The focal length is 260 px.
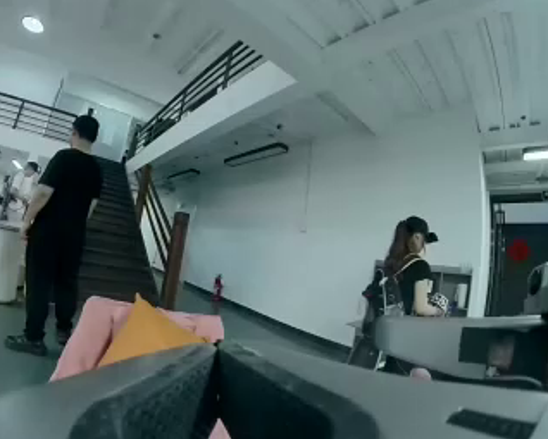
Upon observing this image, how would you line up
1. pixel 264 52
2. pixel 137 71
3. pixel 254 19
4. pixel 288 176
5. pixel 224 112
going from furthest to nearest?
pixel 137 71
pixel 288 176
pixel 224 112
pixel 264 52
pixel 254 19

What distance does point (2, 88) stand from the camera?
358.6 centimetres

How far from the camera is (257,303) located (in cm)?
372.1

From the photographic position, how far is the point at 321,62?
1960 millimetres

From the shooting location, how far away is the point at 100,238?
329.0cm

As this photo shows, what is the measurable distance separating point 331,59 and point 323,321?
8.763 feet

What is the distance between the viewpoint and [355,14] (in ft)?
5.31

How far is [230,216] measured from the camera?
4506 mm

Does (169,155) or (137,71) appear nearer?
(169,155)

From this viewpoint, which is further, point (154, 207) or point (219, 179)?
point (219, 179)

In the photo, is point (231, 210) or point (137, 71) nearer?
point (231, 210)

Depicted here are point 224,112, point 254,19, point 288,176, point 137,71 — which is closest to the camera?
point 254,19

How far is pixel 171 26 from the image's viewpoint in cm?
460.4

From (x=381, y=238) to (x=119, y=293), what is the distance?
306.4 centimetres

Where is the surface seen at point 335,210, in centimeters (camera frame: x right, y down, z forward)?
(73.8, -10.3, 318.5)

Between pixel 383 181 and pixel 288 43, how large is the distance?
1.78m

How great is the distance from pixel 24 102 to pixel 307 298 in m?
7.29

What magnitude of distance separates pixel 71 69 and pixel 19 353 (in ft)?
22.83

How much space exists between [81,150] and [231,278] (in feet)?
10.35

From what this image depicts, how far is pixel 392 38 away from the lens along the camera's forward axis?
5.334ft

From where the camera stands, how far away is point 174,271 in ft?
9.90

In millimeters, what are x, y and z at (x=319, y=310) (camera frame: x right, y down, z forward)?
(562, 1075, 3054)

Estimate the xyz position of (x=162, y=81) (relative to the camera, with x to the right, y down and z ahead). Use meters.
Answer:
(-2.914, -3.862, 6.186)
